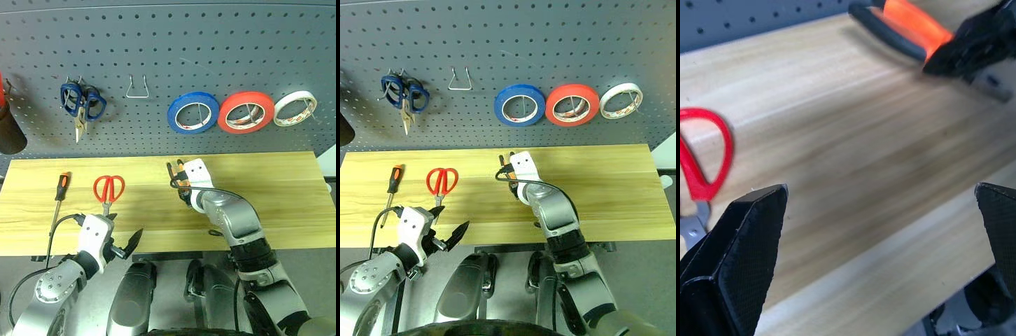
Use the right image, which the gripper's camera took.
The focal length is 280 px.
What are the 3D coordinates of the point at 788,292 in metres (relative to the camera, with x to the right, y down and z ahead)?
(-0.038, 0.079, 0.175)

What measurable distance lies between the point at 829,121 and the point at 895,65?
10.0 centimetres

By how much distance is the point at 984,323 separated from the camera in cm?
48.3

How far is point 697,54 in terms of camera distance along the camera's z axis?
270 millimetres

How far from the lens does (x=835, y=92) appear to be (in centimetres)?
25.8

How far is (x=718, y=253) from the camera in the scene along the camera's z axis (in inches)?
2.49

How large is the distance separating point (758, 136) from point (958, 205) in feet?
0.56

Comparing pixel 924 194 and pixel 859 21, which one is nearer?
pixel 924 194

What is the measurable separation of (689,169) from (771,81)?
109 millimetres

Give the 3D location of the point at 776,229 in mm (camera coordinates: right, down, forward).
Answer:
(-24, 21, 93)

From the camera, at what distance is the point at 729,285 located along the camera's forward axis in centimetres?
6.2

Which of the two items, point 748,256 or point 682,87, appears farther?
point 682,87

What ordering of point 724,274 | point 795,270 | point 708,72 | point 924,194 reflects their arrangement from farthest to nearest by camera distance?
point 708,72 → point 924,194 → point 795,270 → point 724,274

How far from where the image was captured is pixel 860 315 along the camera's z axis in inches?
6.75

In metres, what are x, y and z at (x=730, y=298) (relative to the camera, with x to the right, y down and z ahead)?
(-0.027, 0.030, 0.063)

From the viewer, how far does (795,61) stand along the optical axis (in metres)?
0.27

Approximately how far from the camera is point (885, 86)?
267 mm

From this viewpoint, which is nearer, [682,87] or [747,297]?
[747,297]

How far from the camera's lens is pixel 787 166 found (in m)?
0.22

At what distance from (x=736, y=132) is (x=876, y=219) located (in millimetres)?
134

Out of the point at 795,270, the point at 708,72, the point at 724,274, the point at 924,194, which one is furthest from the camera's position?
the point at 708,72

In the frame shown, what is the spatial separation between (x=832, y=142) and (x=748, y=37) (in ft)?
0.56

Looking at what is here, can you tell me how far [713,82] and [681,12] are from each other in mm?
73
